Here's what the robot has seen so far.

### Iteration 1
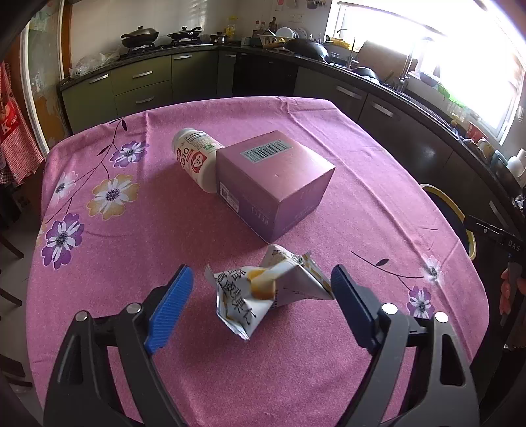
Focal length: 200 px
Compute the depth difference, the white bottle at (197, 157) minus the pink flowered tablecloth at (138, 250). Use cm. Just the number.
2.5

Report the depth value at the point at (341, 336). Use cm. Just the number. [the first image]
12.6


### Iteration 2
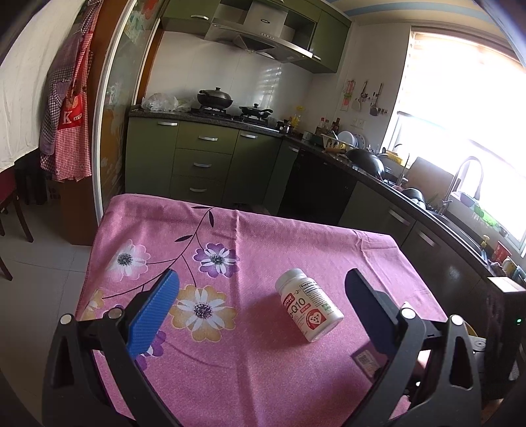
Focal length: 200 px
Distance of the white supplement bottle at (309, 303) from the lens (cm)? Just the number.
18.8

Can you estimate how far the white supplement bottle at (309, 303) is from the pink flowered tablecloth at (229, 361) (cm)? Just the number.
9.7

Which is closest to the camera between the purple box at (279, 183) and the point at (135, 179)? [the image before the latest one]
purple box at (279, 183)

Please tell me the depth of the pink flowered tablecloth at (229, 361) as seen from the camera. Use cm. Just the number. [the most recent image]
14.9

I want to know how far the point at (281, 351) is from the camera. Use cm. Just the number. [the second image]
17.1

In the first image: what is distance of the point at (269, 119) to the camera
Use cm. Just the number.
33.7

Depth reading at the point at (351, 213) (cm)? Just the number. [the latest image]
101.7

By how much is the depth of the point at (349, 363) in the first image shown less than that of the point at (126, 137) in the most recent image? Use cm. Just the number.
109.9

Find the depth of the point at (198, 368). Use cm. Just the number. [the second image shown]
13.4

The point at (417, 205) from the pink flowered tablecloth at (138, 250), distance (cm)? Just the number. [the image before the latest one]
36.4

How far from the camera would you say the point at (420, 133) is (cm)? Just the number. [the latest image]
108.1

